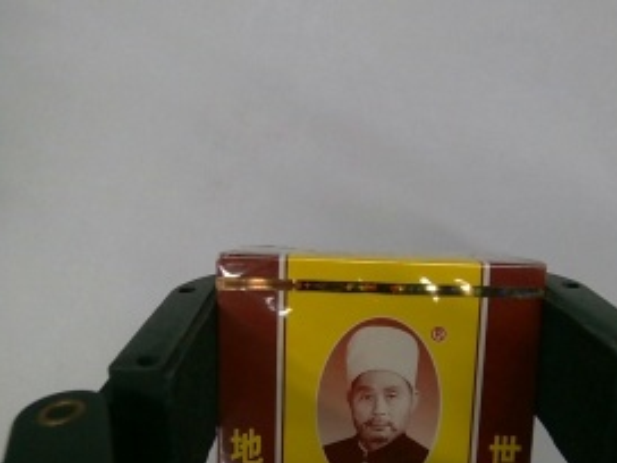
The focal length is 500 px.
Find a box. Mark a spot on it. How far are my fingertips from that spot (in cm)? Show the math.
Where the fingertips would meet: at (371, 300), depth ≈ 11.2 cm
Box: at (377, 346), depth ≈ 8.6 cm
Ahead = object depth − fingertip depth = 8.6 − 11.2 = -2.6 cm
Right of the fingertips ≈ -0.1 cm
Down from the fingertips ≈ 0.6 cm
Total distance = √(ahead² + right² + down²) = √((-2.6)² + (-0.1)² + 0.6²) = 2.7 cm
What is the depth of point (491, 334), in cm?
8.6
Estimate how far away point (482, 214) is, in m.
0.158
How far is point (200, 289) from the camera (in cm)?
9.0
